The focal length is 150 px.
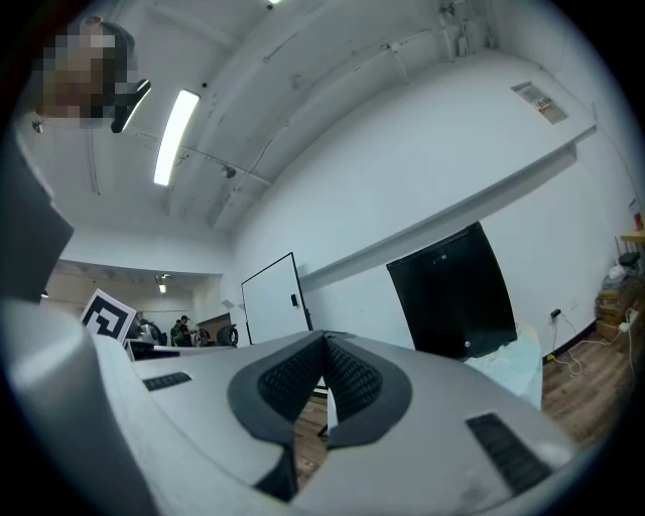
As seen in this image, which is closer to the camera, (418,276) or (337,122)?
(418,276)

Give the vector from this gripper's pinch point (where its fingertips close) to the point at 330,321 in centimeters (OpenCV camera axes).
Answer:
(7.2, 64.1, 139.1)

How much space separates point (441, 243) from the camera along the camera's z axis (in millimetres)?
481

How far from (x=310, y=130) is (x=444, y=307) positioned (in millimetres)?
2136

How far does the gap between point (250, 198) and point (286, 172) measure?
2.748 ft

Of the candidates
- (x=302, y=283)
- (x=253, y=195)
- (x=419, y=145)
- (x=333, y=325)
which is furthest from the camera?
(x=253, y=195)

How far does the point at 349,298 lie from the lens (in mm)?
1395

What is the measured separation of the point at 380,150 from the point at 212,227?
3.297 meters

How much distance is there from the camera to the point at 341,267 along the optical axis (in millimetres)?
1477

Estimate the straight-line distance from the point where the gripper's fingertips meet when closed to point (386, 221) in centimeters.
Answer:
116.1

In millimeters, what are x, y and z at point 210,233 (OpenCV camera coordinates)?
(-2389, -461, 2743)

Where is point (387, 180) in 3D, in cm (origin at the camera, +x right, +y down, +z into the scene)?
(52.2, -60.9, 111.8)

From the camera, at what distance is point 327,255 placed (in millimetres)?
1420

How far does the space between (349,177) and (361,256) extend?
0.753m

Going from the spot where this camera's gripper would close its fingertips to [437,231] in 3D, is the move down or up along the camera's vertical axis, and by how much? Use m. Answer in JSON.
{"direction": "up", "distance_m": 0.234}

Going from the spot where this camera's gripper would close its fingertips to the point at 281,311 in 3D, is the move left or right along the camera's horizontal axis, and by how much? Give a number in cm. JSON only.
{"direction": "left", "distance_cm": 43.5}

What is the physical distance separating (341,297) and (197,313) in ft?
17.420

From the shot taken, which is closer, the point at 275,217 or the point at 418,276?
the point at 418,276

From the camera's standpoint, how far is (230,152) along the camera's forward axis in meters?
1.631

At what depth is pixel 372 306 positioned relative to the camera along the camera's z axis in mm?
1248

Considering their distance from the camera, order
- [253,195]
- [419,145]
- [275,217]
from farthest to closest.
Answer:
1. [253,195]
2. [275,217]
3. [419,145]

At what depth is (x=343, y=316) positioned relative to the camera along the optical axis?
1.412m

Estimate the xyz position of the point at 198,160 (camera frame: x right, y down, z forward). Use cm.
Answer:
(-176.5, -132.9, 155.9)

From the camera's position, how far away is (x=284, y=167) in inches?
78.61

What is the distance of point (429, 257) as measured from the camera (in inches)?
19.87

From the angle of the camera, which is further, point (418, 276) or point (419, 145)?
point (419, 145)

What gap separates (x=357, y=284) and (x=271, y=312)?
101.4cm
